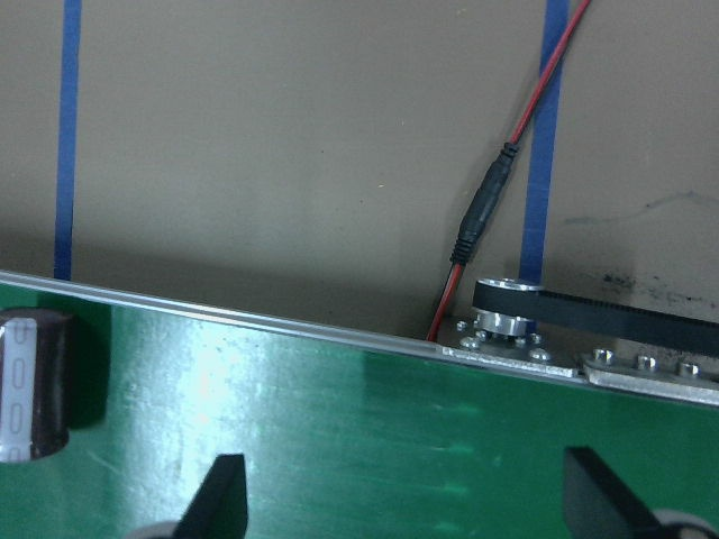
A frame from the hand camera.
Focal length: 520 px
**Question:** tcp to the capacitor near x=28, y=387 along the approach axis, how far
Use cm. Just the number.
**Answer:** 3.8

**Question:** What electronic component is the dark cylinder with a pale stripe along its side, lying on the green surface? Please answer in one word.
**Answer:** Capacitor

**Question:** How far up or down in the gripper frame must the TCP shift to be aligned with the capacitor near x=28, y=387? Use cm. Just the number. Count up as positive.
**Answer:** 1.1

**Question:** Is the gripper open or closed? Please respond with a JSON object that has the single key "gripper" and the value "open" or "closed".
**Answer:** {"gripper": "open"}

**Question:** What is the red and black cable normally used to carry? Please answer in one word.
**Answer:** Electricity

